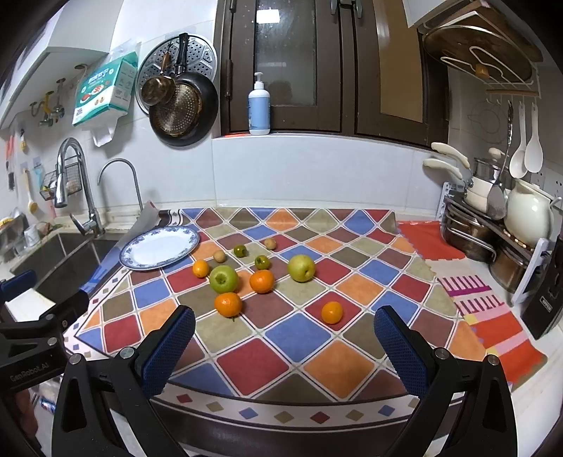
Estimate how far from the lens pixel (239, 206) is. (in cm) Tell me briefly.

Pixel (239, 206) appears at a camera distance of 60.9 centimetres.

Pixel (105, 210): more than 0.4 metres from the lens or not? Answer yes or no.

Yes.

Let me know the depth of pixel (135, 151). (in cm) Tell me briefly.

Measured from the camera, pixel (135, 151) is 54.6 centimetres away.

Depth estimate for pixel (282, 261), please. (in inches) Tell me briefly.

The distance between the lens and pixel (282, 261) is 17.5 inches.

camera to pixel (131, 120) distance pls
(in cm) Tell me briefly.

Pixel (131, 120) sits 49.3 centimetres from the camera.

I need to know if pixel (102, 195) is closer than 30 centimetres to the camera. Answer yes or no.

No.

